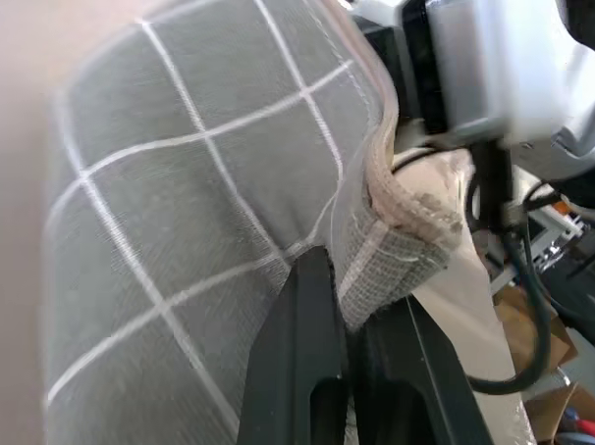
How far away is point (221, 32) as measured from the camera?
114 mm

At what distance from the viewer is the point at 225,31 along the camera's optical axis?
0.114 meters

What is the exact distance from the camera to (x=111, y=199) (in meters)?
0.096

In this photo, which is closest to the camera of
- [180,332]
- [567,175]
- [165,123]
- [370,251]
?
[370,251]

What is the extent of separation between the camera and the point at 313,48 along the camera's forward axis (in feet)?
0.369

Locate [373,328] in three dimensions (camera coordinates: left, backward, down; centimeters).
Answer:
(-1.2, -6.1, 1.7)

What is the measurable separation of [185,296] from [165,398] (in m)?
0.021

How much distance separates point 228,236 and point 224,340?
27 mm

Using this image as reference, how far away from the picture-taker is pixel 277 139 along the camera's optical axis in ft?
0.364

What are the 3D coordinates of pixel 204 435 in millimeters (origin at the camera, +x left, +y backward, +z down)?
(18, -73, 41)

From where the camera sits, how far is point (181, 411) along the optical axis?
74 millimetres

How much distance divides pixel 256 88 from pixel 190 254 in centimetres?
5.3

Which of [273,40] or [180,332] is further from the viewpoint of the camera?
[273,40]

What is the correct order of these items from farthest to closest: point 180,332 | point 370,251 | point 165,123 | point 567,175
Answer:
point 567,175 > point 165,123 > point 180,332 > point 370,251

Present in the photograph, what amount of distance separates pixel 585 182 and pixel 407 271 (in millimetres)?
188

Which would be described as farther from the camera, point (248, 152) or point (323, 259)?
point (248, 152)

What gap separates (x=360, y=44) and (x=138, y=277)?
8.6 centimetres

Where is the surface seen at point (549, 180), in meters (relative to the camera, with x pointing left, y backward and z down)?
(-0.132, -0.201, -0.022)

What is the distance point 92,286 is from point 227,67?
0.070m

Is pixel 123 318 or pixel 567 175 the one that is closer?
pixel 123 318

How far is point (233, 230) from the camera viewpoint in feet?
0.324

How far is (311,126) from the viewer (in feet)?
0.362

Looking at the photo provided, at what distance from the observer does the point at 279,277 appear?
0.093 metres
